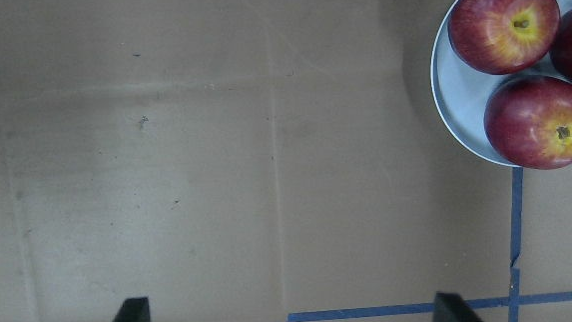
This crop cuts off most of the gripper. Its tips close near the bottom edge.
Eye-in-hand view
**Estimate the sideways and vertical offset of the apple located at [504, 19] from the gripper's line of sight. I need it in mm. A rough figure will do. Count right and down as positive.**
[178, -127]

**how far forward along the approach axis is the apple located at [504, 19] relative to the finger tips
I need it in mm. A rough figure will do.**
209

